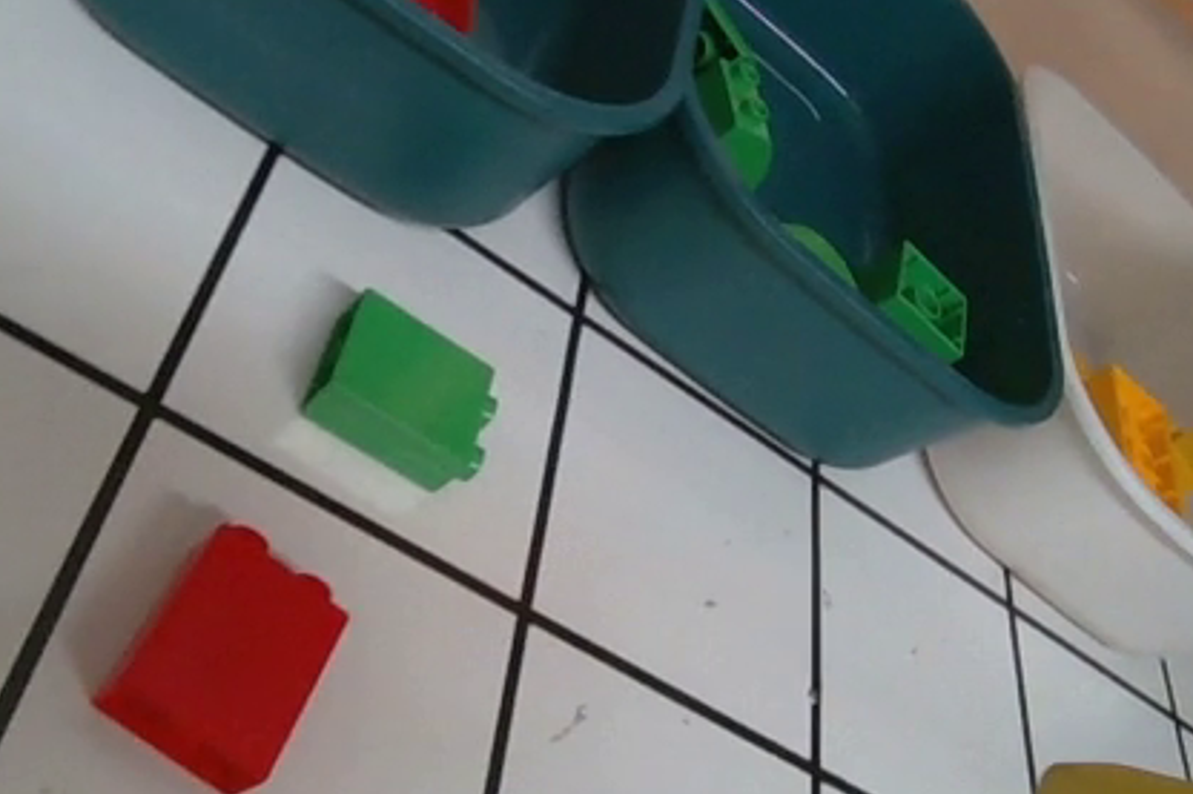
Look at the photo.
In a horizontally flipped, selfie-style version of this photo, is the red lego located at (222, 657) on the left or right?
right
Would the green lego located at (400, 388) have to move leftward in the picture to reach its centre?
no
